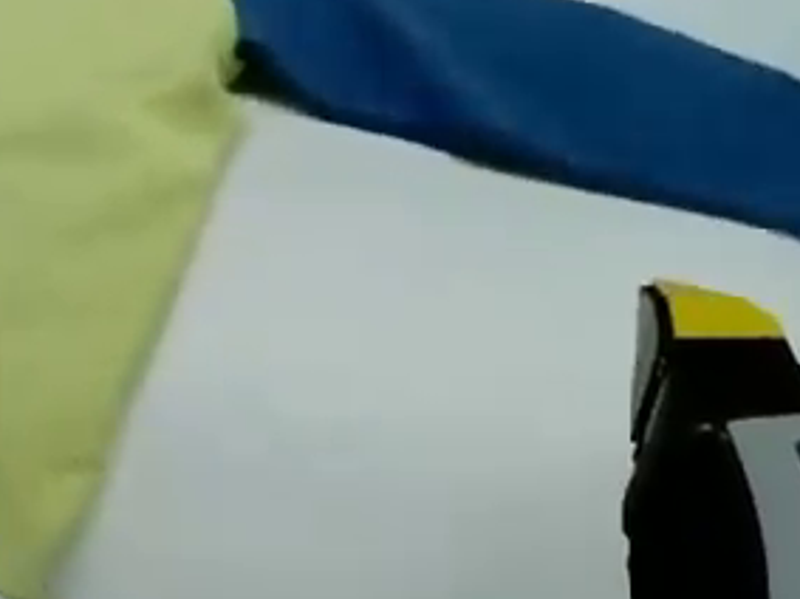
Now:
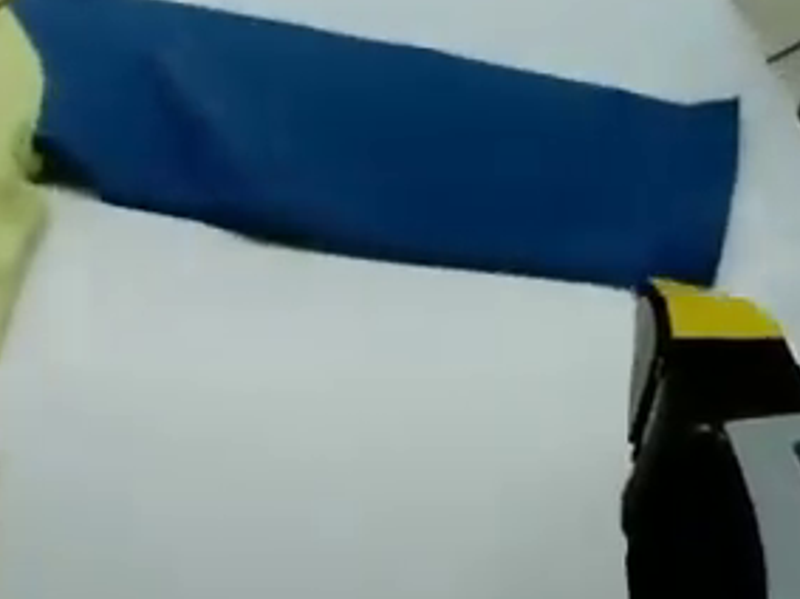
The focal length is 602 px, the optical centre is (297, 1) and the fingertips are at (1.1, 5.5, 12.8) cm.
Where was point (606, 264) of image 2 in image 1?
[780, 217]
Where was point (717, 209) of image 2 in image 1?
out of view
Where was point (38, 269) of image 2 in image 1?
[235, 176]
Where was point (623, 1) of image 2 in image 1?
out of view
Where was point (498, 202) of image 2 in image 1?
[689, 151]
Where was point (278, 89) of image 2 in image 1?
[479, 27]
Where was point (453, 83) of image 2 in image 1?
[635, 44]
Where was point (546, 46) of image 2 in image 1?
[704, 23]
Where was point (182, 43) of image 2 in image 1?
out of view
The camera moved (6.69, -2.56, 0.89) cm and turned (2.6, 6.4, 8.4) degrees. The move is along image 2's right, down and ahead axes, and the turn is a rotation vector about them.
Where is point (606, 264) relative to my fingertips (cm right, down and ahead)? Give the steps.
In image 1: (780, 217)
Lens distortion: too large to triangulate
Depth ≈ 16.3 cm
Right of the camera ≈ 10.0 cm
Down from the camera ≈ 8.5 cm
Offset = (right, down, depth) − fingertips = (10.0, 8.5, 16.3) − (1.1, 5.5, 12.8) = (8.9, 3.0, 3.5) cm
Is that point where the fingertips would close? no
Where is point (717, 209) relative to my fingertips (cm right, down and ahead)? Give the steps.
In image 1: out of view, so can't triangulate
Depth ≈ 16.6 cm
Right of the camera ≈ 14.9 cm
Down from the camera ≈ 7.4 cm
Offset = (right, down, depth) − fingertips = (14.9, 7.4, 16.6) − (1.1, 5.5, 12.8) = (13.8, 1.9, 3.8) cm
Is that point where the fingertips would close? no
